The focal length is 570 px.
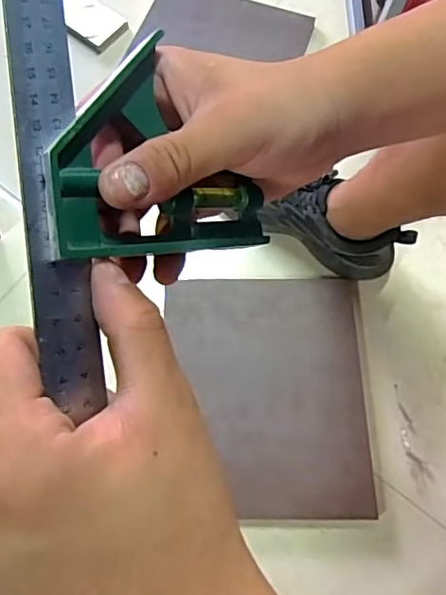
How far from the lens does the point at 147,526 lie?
17.3 centimetres

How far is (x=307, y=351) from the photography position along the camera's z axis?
0.79 meters

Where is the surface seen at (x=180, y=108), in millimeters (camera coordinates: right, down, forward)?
(-18, -80, 232)

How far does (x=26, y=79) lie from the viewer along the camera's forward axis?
0.640ft

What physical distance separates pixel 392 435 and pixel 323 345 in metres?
0.14

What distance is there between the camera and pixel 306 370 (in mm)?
787

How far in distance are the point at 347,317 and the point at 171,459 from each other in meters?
0.66

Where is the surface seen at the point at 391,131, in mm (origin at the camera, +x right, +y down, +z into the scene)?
(78, -77, 263)

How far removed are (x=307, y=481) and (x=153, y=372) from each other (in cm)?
59.9

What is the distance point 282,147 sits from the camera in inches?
8.76

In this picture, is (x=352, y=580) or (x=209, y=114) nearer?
(x=209, y=114)

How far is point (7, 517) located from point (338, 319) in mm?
684

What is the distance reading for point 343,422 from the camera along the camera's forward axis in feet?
2.56

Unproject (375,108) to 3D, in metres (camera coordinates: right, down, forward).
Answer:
(0.067, -0.085, 0.250)

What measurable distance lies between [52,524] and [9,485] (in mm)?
16

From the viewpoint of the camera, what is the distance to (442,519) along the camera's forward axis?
761 mm

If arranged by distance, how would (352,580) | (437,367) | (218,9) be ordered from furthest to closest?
1. (218,9)
2. (437,367)
3. (352,580)

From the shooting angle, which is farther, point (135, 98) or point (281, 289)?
point (281, 289)

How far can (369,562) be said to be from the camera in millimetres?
741

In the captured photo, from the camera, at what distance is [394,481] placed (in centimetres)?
76.8

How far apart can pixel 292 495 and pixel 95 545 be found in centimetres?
60.8

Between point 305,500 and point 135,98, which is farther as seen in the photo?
point 305,500

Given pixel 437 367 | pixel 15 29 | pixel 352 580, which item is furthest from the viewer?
pixel 437 367
